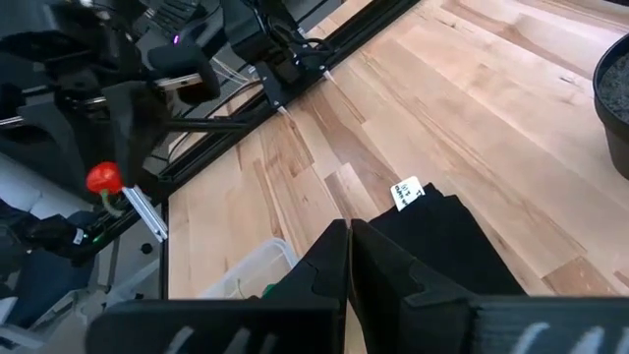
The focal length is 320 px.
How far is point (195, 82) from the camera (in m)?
0.270
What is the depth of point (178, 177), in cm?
66.1
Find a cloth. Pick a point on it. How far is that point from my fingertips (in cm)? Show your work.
Where the fingertips would meet: pixel (352, 232), depth ≈ 10.9 cm
Cloth: pixel (433, 229), depth ≈ 33.6 cm
Forward = object depth - fingertip depth = 33.6 - 10.9 = 22.7 cm
Right of the fingertips ≈ 10.9 cm
Down from the fingertips ≈ 3.6 cm
Straight-line distance = √(forward² + right² + down²) = √(22.7² + 10.9² + 3.6²) = 25.4 cm
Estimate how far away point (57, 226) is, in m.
0.658
